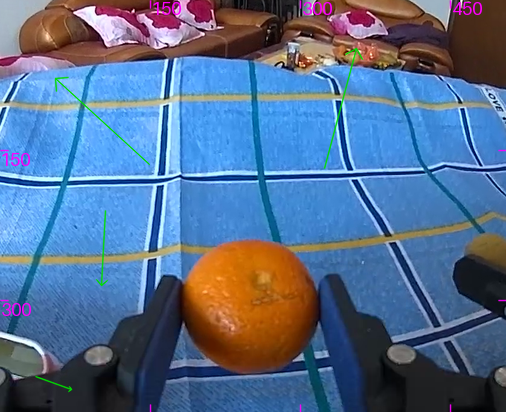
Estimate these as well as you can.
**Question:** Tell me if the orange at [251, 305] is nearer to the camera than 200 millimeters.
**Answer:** yes

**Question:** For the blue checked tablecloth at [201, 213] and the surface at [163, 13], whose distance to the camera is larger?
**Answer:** the surface at [163, 13]

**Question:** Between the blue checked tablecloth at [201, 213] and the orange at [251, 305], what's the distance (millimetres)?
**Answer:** approx. 144 millimeters

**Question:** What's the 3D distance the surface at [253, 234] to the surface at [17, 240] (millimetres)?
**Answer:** approx. 161 millimeters

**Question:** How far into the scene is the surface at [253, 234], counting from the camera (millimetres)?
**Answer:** approx. 233 millimeters

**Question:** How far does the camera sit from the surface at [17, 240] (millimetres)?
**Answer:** approx. 212 millimeters

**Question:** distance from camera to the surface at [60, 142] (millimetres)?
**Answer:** approx. 276 millimeters

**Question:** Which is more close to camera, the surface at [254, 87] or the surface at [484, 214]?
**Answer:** the surface at [484, 214]

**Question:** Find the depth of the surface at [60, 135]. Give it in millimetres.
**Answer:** approx. 279 millimeters

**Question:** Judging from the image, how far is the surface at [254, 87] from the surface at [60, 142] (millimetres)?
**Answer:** approx. 176 millimeters

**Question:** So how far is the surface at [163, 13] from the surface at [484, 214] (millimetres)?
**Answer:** approx. 2582 millimeters

